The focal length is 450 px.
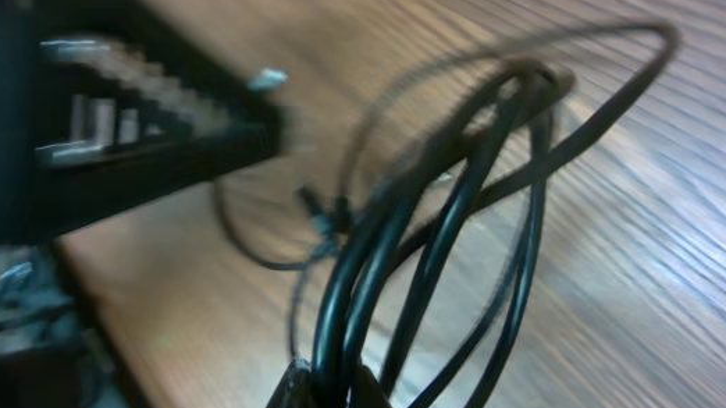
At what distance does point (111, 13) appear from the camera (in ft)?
0.31

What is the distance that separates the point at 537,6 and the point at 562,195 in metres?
0.10

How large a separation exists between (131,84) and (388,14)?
224mm

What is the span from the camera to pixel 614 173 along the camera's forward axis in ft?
0.76

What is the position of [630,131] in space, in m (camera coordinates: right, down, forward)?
(0.133, -0.036, 0.231)

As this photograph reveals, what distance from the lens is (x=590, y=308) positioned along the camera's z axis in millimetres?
231

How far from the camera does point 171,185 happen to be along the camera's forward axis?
0.360ft

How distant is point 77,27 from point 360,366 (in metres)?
0.09

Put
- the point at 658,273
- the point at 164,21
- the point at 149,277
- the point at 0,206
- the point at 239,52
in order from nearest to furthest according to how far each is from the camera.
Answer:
the point at 0,206 < the point at 164,21 < the point at 658,273 < the point at 239,52 < the point at 149,277

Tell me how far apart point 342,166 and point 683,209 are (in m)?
0.18

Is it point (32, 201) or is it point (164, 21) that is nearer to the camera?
point (32, 201)

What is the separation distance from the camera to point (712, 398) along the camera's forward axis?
207mm

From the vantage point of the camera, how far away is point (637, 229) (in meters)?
0.23

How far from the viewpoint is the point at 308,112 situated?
313mm

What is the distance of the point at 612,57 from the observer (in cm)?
23.7

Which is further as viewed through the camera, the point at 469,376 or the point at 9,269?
the point at 9,269

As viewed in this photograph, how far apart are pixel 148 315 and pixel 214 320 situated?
0.07m

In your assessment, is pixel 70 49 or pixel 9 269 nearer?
pixel 70 49

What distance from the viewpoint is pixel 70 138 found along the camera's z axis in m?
0.09

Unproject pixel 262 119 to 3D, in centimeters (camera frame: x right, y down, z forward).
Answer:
(-2.9, -2.4, 12.9)

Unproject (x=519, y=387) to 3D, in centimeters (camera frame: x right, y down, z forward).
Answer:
(8.4, 9.9, 24.1)

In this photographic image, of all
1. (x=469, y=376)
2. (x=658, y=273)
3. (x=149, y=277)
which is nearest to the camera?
(x=658, y=273)

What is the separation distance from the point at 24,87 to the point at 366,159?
0.720ft
